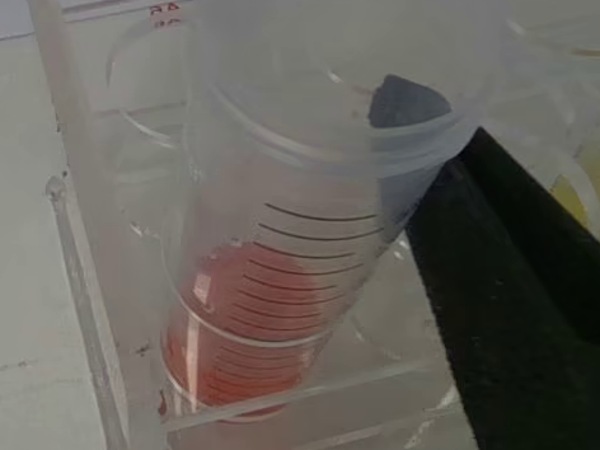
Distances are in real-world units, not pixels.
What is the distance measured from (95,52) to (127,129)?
1.21 inches

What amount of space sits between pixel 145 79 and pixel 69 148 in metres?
0.04

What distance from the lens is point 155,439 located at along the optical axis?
17.5 cm

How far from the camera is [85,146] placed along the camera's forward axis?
214mm

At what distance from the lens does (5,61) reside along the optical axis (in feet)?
0.76

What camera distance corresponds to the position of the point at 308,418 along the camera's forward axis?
7.44 inches

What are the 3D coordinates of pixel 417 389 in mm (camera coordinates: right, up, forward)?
(24, -36, 198)

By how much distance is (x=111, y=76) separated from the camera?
23.3 centimetres

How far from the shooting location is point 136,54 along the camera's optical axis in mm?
238

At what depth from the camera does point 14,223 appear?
20.3cm

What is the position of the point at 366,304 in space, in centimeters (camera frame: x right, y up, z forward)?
(1.4, -1.8, 20.5)

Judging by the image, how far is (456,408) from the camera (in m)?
0.20

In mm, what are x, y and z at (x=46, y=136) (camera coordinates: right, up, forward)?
(-69, 24, 218)

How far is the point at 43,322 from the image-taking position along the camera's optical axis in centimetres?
19.2
